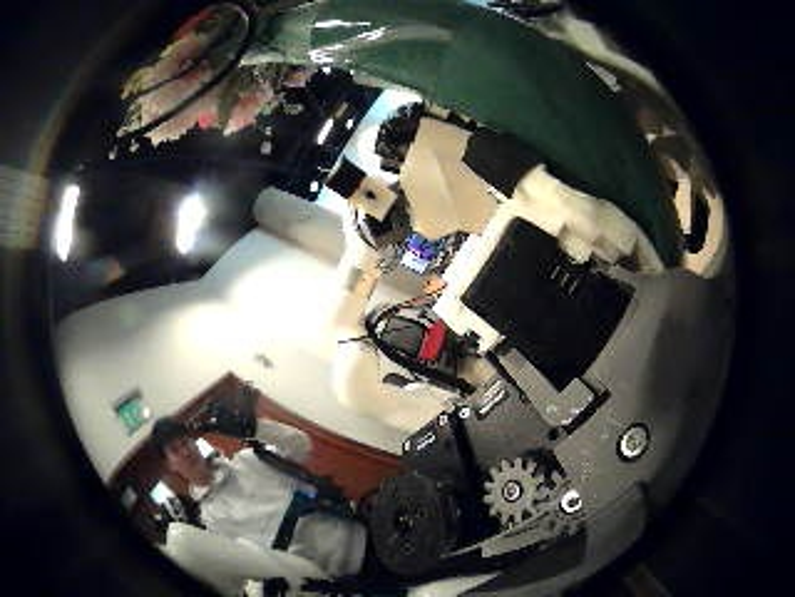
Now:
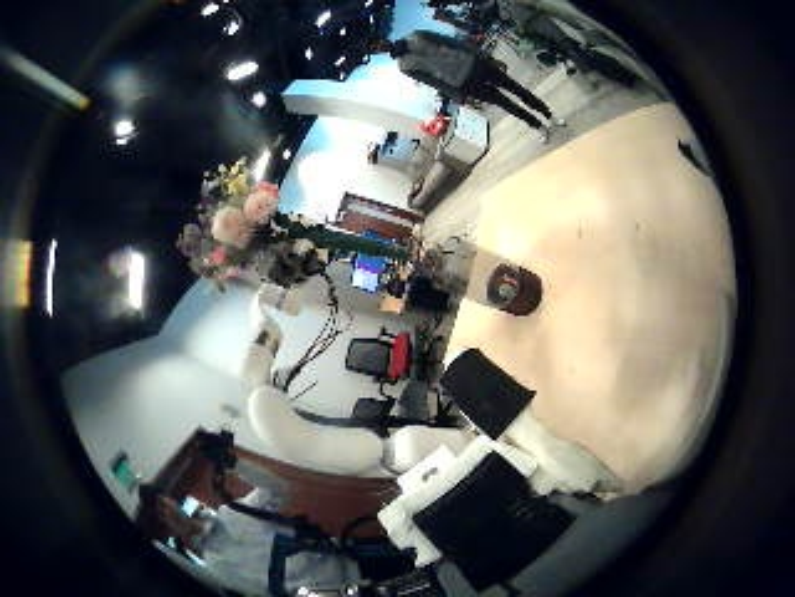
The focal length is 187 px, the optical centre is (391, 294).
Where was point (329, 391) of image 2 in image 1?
hidden
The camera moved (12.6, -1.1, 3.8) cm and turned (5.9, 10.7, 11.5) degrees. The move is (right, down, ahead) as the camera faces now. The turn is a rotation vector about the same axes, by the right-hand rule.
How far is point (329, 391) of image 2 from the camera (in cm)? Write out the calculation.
In image 1: hidden, so can't triangulate
Depth ≈ 188.3 cm
